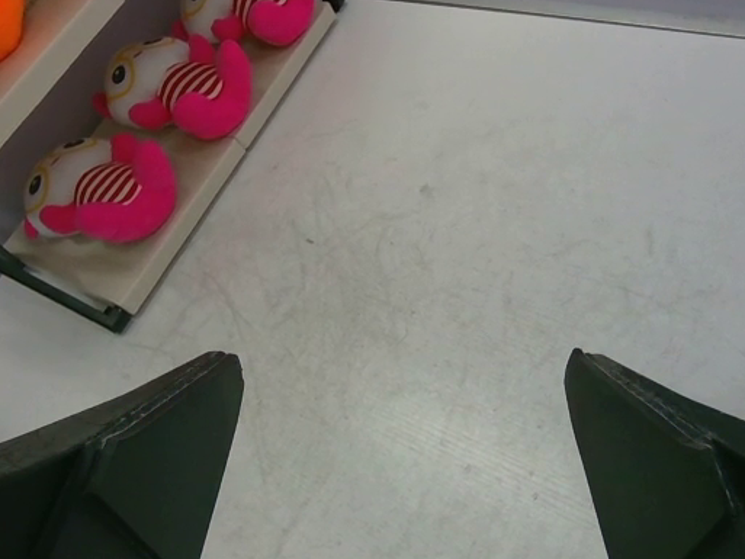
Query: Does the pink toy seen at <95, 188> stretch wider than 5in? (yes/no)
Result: yes
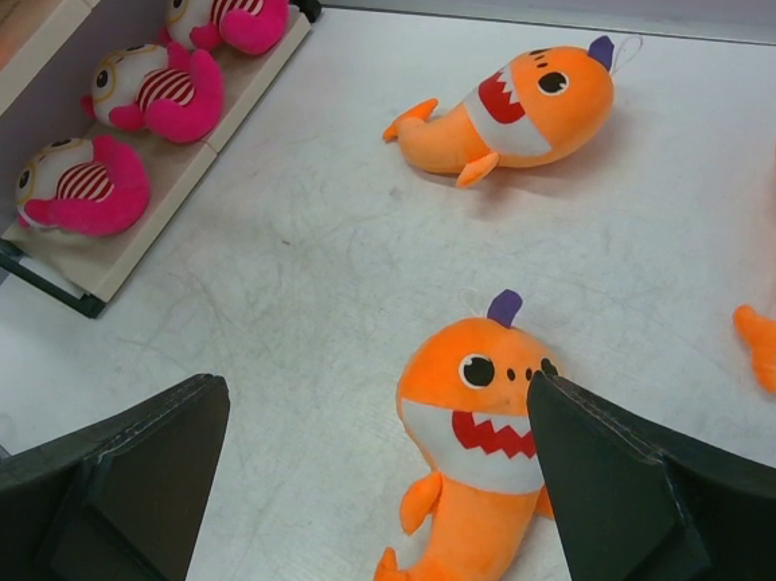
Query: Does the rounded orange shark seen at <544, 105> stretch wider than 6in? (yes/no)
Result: no
